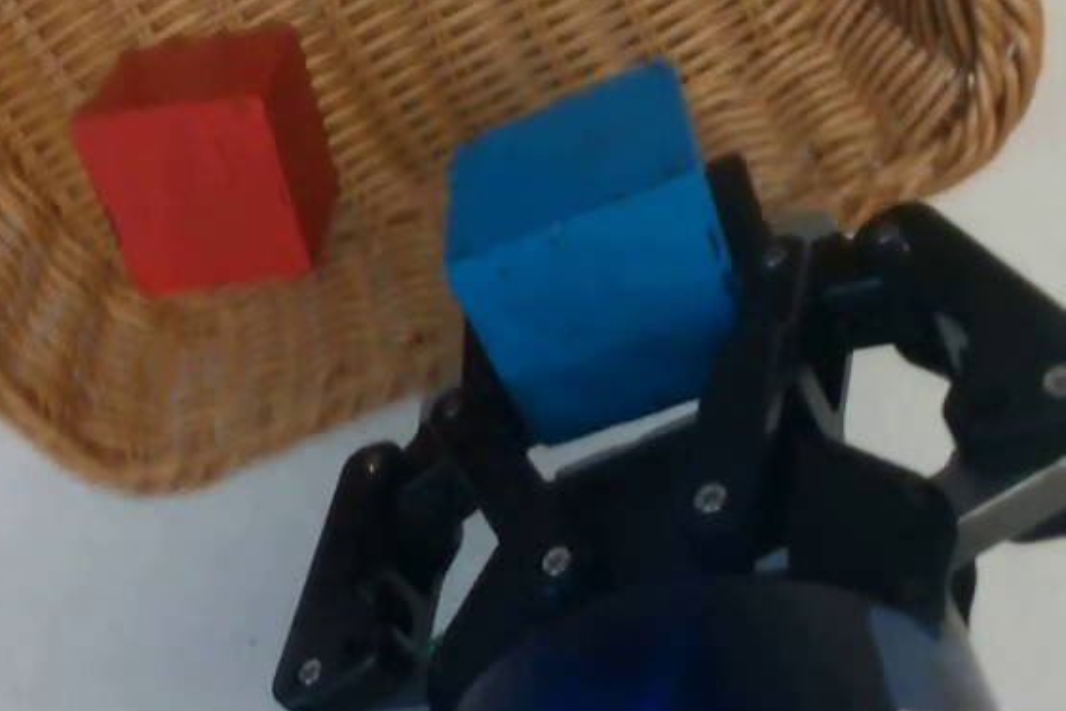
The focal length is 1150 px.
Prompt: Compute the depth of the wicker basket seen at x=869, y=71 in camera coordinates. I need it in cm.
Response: 30.2

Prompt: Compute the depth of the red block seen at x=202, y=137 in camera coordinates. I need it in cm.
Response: 28.4

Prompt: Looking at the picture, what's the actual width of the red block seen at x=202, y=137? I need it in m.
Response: 0.066

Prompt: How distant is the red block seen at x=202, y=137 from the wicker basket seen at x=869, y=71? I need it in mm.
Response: 171

